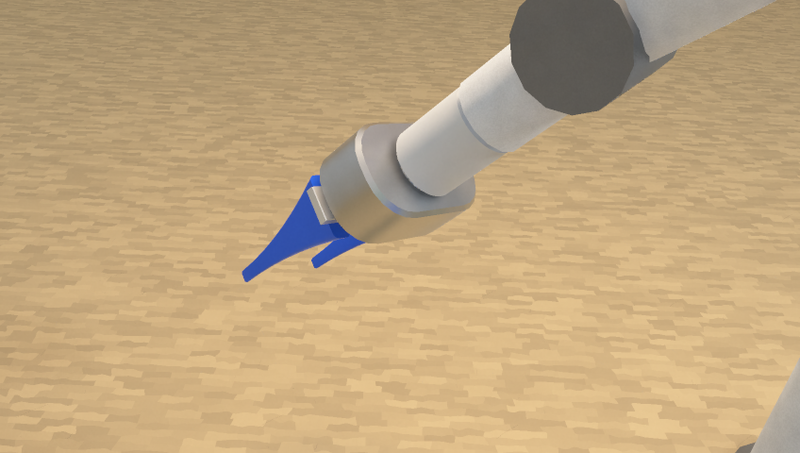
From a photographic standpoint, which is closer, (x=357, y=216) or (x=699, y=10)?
(x=699, y=10)

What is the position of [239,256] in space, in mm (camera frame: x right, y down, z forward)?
(-186, 34, 912)

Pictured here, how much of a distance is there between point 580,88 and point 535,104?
0.030 meters

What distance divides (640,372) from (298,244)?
1.453ft

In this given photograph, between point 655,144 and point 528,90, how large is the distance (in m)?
0.944

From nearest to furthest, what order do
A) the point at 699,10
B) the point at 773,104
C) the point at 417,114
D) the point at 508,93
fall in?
the point at 699,10 < the point at 508,93 < the point at 417,114 < the point at 773,104

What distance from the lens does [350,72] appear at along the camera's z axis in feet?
4.798

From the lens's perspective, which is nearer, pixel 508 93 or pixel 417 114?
pixel 508 93

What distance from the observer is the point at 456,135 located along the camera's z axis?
0.396 meters

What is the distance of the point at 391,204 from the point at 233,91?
1013 mm

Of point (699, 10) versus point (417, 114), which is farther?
point (417, 114)

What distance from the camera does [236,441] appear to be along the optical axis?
2.188 ft

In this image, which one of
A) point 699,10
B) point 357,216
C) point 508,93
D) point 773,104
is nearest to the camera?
point 699,10

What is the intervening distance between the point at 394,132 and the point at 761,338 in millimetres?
565

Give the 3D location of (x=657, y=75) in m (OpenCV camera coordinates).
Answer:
(0.494, -0.289, 1.518)

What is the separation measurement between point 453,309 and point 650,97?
2.507ft

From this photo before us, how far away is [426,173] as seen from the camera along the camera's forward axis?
41.5 cm

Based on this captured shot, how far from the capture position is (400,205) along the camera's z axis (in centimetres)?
41.2

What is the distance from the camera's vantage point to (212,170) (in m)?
1.096

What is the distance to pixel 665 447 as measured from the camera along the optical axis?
682mm

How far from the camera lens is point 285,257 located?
1.553ft

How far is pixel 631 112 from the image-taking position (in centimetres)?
134.8

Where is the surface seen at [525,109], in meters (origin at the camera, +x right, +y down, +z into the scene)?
(0.059, -0.055, 0.372)
